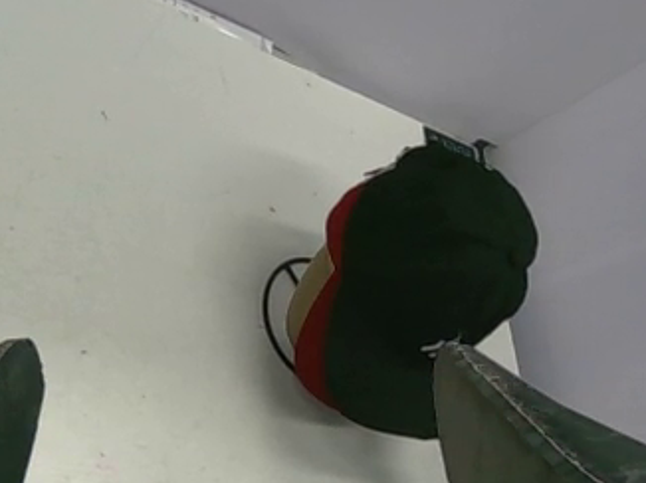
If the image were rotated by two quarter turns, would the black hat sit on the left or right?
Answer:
left
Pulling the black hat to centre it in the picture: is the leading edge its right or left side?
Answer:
left
